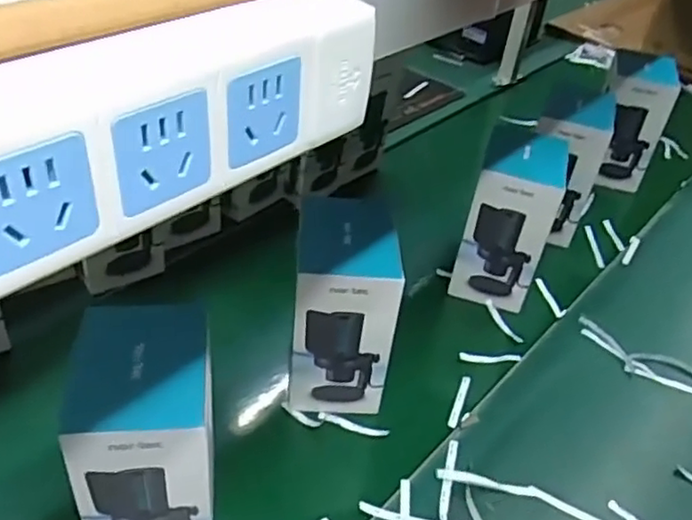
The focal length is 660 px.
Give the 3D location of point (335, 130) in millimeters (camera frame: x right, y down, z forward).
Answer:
(-4, -52, 265)

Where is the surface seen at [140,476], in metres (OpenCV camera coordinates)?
(-0.177, 0.187, 0.568)

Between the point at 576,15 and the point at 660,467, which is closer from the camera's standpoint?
the point at 660,467

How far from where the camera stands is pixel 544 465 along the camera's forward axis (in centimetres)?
79.7

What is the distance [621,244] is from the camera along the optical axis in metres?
1.195

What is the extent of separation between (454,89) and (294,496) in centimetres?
113.2

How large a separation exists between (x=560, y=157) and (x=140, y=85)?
834 mm

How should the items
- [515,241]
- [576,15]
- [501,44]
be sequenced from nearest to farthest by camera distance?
[515,241] < [501,44] < [576,15]

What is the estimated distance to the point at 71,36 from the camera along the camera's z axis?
0.190 meters

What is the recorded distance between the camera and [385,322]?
2.438ft

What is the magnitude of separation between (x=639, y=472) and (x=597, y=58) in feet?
4.769

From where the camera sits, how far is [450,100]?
61.06 inches

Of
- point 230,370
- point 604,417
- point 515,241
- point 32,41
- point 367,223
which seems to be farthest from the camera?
point 230,370

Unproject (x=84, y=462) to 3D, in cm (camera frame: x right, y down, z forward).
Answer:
(-21.7, 16.8, 54.6)

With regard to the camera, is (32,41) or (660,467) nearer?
(32,41)

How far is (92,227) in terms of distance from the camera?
7.62 inches

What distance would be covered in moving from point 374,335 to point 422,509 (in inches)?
7.91

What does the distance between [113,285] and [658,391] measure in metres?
0.789

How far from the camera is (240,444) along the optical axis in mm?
788

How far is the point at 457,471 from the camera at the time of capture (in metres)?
0.775

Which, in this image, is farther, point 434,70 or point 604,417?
point 434,70

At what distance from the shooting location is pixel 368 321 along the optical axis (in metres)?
0.739

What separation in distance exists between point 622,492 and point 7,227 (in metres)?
0.792
